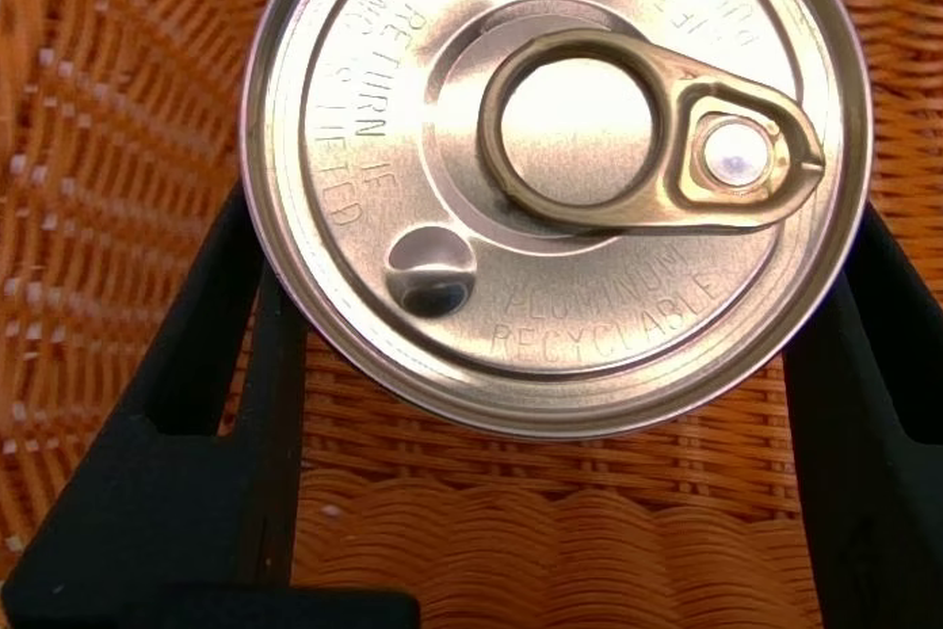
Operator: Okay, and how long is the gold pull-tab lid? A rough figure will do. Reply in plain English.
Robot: It comes to about 35 mm.
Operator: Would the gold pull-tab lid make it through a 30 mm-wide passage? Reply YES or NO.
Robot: YES
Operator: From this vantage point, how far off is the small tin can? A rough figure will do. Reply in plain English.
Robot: Roughly 94 mm.
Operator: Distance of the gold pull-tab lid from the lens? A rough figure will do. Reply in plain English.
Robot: About 93 mm.
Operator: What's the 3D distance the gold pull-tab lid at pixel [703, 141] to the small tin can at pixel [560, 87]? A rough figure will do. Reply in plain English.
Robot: Estimated: 16 mm.
